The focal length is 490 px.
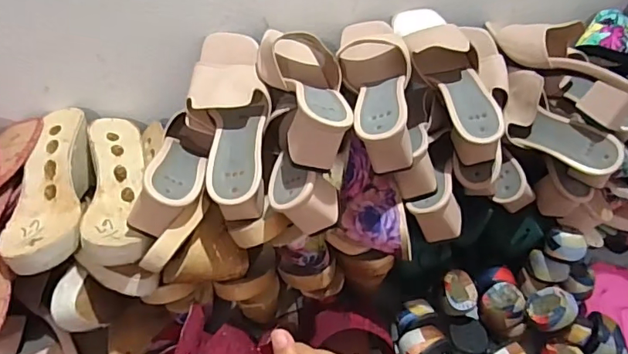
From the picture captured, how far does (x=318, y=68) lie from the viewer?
2.090 feet

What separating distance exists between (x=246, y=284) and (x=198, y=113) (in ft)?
0.682

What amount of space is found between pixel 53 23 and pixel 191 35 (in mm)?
158

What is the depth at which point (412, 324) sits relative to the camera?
0.654 metres

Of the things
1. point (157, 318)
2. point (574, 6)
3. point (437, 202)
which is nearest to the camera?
point (437, 202)

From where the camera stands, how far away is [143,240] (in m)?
0.522

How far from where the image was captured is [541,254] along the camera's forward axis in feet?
2.202

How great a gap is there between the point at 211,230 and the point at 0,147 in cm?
28.9

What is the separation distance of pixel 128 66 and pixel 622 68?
753 millimetres

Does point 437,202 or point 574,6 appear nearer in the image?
point 437,202

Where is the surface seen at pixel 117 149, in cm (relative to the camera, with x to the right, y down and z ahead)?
(-24.5, -3.5, 63.0)

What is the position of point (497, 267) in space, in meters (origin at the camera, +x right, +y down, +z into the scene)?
(0.269, 0.131, 0.717)

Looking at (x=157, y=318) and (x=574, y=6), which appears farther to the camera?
(x=574, y=6)

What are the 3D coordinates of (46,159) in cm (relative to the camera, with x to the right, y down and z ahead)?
(-32.0, -2.1, 60.7)

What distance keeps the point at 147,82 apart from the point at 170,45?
0.061m

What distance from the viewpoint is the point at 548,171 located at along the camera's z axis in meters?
0.651

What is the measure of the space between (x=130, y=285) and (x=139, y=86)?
269 millimetres

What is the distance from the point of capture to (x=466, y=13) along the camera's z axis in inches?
28.13

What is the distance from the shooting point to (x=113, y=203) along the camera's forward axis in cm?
58.8

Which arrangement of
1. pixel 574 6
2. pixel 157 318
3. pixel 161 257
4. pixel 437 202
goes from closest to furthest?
pixel 161 257 < pixel 437 202 < pixel 157 318 < pixel 574 6

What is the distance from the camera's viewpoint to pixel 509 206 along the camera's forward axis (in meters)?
0.683

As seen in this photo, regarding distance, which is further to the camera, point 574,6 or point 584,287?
point 574,6

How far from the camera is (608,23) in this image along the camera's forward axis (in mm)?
712
